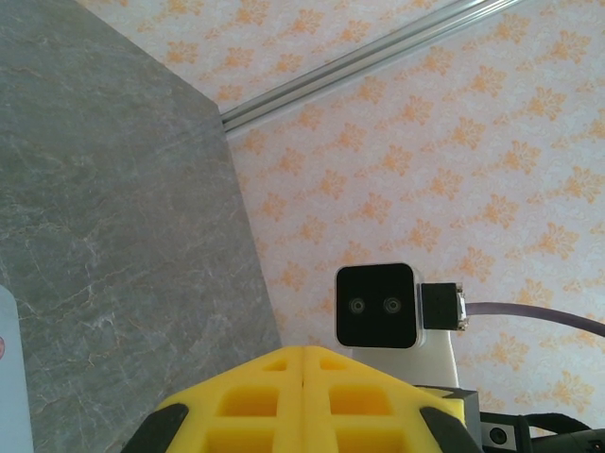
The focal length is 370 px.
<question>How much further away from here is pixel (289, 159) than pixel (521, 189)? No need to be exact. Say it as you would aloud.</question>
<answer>fourteen centimetres</answer>
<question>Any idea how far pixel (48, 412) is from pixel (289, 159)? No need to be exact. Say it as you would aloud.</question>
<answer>fifty-six centimetres</answer>
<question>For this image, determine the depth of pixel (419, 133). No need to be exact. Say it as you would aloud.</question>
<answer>sixty-five centimetres</answer>
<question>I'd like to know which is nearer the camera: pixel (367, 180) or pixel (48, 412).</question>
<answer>pixel (48, 412)</answer>
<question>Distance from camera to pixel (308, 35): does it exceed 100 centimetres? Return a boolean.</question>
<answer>false</answer>
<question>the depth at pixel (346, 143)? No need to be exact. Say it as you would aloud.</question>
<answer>sixty-nine centimetres</answer>
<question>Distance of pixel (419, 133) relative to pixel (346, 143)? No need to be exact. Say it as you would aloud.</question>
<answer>thirteen centimetres</answer>
